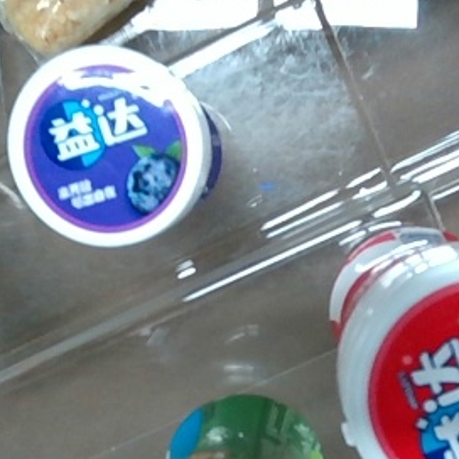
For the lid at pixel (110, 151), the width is 2 inches.
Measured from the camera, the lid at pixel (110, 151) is 7 inches away.
